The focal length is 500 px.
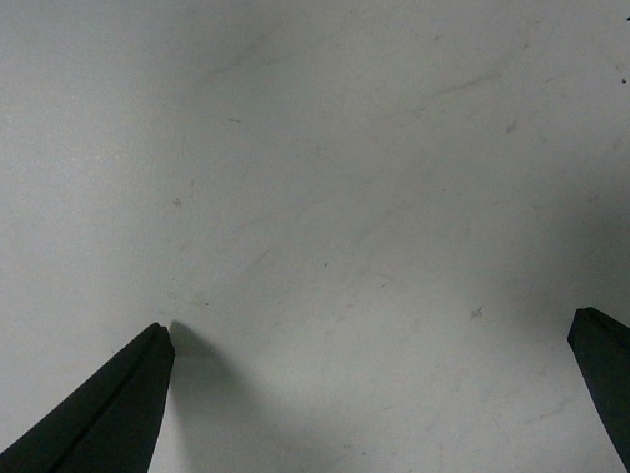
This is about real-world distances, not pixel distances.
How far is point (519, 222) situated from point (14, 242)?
0.342 feet

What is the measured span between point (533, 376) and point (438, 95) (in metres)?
0.062

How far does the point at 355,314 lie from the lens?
10.3 centimetres

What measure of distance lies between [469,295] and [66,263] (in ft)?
0.274

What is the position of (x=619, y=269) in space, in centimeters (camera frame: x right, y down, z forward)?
(6.2, 0.7, 10.2)

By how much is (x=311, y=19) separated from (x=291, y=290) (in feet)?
0.179

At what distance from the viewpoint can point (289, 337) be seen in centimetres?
10.4

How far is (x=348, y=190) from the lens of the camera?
0.101 metres

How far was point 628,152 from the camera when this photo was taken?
0.329ft

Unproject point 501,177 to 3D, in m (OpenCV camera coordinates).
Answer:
(0.038, -0.012, 0.101)

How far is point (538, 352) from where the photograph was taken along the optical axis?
0.344 ft

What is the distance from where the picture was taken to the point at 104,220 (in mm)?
101

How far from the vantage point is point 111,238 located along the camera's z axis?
10.2 cm

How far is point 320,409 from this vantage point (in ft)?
0.346

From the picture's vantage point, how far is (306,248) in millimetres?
102

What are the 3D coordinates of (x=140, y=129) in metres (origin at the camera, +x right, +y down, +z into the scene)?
(-0.035, -0.022, 0.099)

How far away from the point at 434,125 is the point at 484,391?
5.6 cm

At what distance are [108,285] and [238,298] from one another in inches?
1.07
